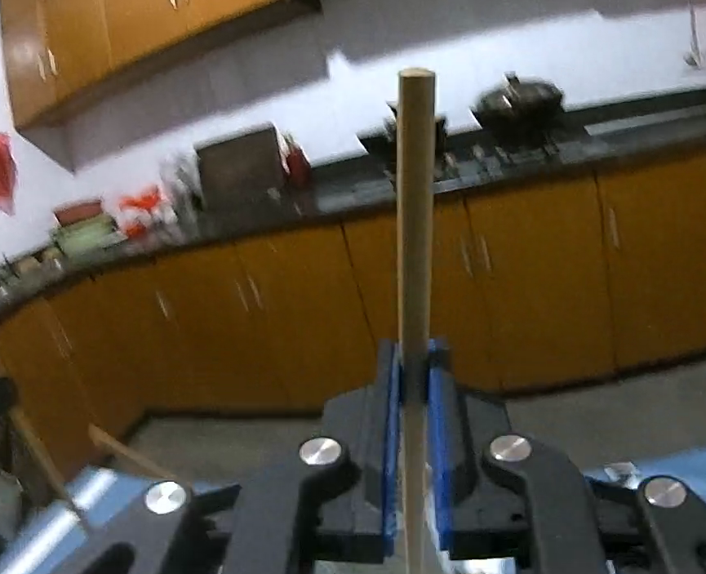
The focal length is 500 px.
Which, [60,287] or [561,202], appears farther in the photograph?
[60,287]

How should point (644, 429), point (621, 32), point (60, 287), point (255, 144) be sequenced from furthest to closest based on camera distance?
point (255, 144) > point (60, 287) > point (621, 32) > point (644, 429)

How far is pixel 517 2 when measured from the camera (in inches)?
61.70

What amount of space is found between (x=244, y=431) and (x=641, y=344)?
56.93 inches

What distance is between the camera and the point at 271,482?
0.074m

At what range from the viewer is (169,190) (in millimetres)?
2135

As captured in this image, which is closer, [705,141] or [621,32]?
[705,141]

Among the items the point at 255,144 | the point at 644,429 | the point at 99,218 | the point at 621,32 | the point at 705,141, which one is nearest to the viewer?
the point at 705,141

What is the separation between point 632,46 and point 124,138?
2.330m

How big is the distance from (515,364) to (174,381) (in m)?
1.313

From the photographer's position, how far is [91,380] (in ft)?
5.840

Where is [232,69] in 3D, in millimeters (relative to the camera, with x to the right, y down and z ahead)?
(-543, -917, 1981)

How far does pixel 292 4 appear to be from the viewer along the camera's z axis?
1.577m

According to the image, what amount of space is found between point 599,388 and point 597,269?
421 millimetres

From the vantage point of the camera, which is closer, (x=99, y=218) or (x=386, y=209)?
(x=386, y=209)

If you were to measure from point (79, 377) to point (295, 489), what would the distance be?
1.983m

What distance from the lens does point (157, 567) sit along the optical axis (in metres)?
0.055

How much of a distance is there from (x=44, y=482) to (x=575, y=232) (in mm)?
2028

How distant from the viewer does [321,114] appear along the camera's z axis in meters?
1.937

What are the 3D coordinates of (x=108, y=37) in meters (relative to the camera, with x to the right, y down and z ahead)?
(-1.034, -0.967, 1.689)

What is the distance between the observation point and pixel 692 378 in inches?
51.62

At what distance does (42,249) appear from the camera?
2141 millimetres

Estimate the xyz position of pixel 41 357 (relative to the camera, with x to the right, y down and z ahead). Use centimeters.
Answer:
(-113.3, 28.1, 155.5)
